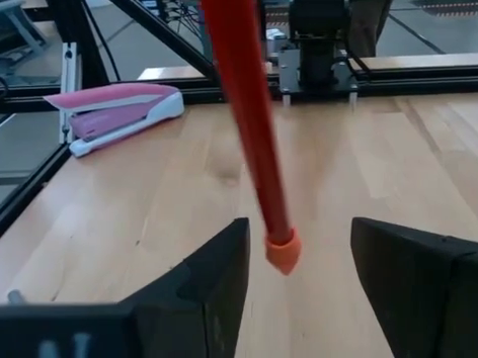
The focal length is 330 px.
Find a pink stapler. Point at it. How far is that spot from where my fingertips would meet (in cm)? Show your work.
Where the fingertips would meet: pixel (309, 231), depth ≈ 10.9 cm
Pink stapler: pixel (113, 109), depth ≈ 44.1 cm
Ahead = object depth − fingertip depth = 44.1 − 10.9 = 33.2 cm
Right of the fingertips ≈ -22.8 cm
Down from the fingertips ≈ -10.5 cm
Total distance = √(ahead² + right² + down²) = √(33.2² + (-22.8)² + (-10.5)²) = 41.6 cm
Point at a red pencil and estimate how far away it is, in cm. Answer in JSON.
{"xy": [229, 9], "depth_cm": 4.8}
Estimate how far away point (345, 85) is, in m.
0.524
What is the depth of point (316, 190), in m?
0.362
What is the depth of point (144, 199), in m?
0.362
